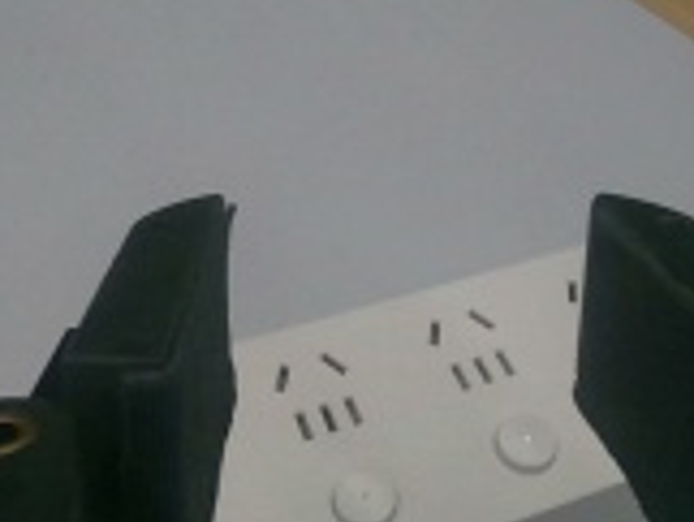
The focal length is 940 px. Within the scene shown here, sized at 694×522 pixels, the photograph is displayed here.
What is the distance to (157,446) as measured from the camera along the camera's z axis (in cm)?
7.1

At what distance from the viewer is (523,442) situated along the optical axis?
0.741ft

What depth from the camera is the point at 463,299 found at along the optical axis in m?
0.252

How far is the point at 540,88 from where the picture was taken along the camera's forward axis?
362mm

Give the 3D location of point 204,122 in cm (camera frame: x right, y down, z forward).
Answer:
(-5.2, -5.0, 33.6)

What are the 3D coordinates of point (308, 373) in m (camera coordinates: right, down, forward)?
(-0.010, 0.027, 0.234)

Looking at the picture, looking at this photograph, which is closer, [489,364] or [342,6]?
[489,364]

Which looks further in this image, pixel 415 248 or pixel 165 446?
pixel 415 248

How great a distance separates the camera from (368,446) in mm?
223

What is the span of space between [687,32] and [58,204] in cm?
26.8

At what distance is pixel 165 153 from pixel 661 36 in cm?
21.0

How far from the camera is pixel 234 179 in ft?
1.047

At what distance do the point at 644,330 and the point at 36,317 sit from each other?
0.734ft

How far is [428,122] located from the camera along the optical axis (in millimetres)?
344

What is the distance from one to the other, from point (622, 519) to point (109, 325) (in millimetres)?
198

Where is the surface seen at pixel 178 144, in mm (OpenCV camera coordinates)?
(-60, -41, 328)

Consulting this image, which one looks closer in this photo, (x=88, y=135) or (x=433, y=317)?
(x=433, y=317)

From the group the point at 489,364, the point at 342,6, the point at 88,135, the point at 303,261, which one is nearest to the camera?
the point at 489,364

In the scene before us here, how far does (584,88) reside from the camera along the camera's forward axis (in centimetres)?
36.3

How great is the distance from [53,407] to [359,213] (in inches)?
9.74

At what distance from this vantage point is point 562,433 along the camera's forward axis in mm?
229

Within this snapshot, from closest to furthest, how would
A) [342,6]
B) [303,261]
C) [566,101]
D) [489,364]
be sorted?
[489,364]
[303,261]
[566,101]
[342,6]

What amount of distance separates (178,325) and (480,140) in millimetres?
276
